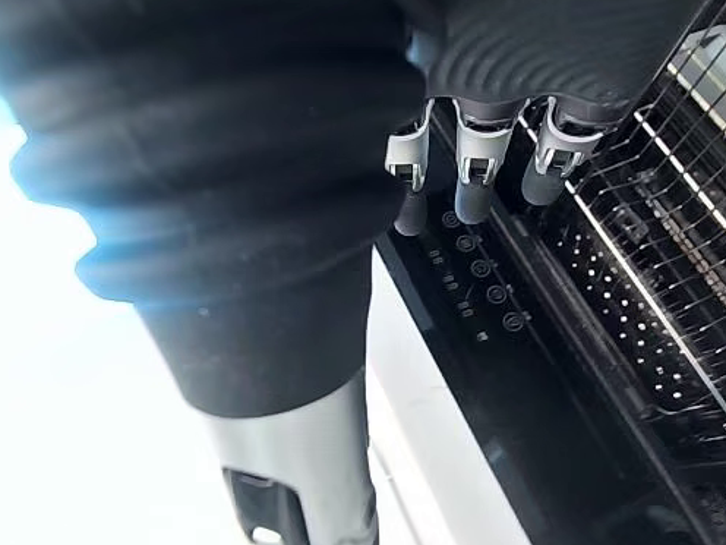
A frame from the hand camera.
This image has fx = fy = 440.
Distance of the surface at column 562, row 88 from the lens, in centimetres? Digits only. 8.1
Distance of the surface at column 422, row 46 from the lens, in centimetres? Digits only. 6.8
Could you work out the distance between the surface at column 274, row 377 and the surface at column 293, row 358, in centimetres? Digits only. 0.4
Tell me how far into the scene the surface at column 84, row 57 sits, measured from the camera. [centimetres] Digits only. 4.7
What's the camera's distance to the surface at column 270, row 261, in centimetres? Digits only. 5.9
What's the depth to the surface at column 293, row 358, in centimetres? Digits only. 6.7
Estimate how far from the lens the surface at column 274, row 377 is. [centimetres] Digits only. 6.7
